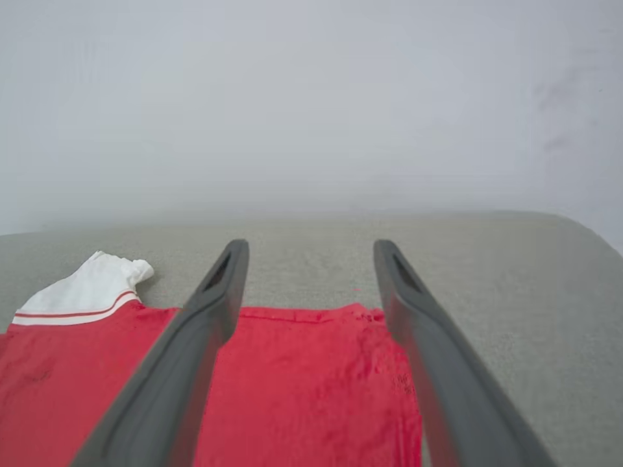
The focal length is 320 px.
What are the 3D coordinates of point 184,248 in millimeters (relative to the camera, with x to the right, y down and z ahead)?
(-179, 20, 446)

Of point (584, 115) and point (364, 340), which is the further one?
point (584, 115)

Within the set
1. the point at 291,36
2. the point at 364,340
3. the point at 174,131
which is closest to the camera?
the point at 364,340

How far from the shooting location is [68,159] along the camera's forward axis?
62.6 cm

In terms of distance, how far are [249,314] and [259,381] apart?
7.0cm

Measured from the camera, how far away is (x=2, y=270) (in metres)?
0.46

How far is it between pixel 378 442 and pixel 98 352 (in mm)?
277

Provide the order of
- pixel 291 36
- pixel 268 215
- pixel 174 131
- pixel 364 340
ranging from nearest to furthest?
pixel 364 340 → pixel 291 36 → pixel 174 131 → pixel 268 215

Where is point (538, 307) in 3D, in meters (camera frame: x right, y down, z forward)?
(0.222, 0.073, 0.310)

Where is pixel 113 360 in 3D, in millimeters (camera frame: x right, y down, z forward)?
(-193, 124, 304)

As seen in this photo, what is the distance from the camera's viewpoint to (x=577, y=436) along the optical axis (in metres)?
0.23

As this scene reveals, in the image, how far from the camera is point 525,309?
1.019 ft

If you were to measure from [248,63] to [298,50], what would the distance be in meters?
0.08

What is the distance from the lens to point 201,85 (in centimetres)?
51.2

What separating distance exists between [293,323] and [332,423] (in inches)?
3.88

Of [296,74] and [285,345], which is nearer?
[285,345]

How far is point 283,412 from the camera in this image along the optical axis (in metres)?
0.25

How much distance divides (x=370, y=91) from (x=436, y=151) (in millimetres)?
158

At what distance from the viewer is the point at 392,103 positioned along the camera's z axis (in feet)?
1.66

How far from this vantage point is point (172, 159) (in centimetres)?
60.3

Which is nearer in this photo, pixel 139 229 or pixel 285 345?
pixel 285 345

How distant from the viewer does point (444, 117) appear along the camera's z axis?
0.51 m

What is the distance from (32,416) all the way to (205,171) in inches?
17.66
